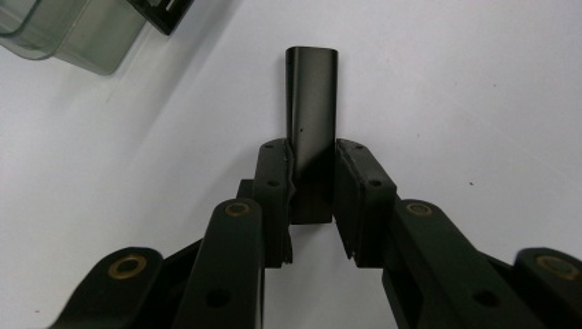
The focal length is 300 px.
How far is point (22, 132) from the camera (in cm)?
10.8
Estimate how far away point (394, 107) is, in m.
0.113
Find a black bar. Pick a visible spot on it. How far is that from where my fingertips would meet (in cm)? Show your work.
Where the fingertips would meet: at (317, 169), depth ≈ 11.2 cm
Black bar: at (312, 62), depth ≈ 9.1 cm
Forward = object depth - fingertip depth = 9.1 - 11.2 = -2.1 cm
Right of the fingertips ≈ -0.3 cm
Down from the fingertips ≈ -3.3 cm
Distance = √(forward² + right² + down²) = √((-2.1)² + (-0.3)² + (-3.3)²) = 3.9 cm
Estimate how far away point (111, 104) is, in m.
0.109
